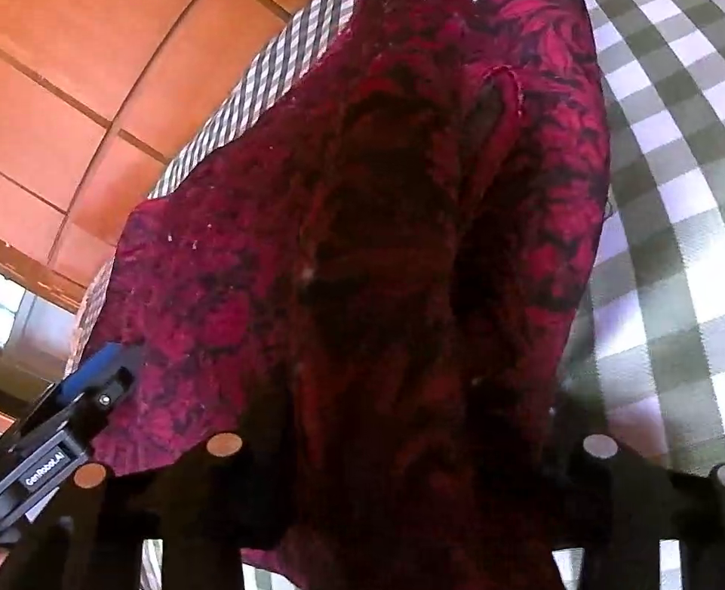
| distance from camera to the spot at (253, 5) (inches) | 21 |
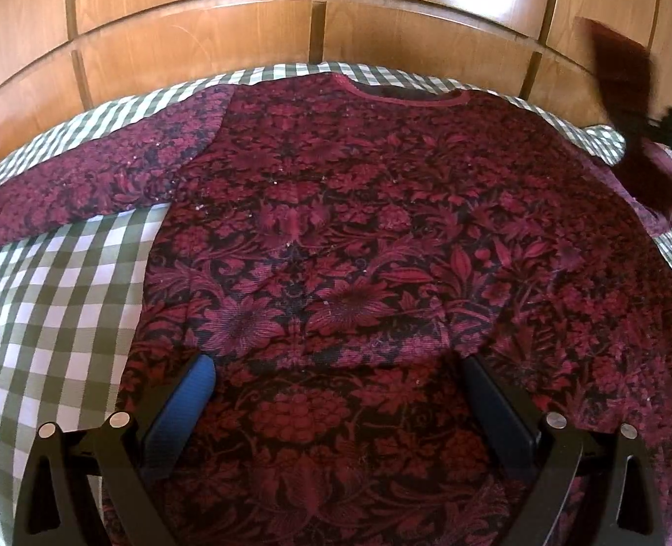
| distance from camera to the spot at (92, 306) (inches) | 5 |
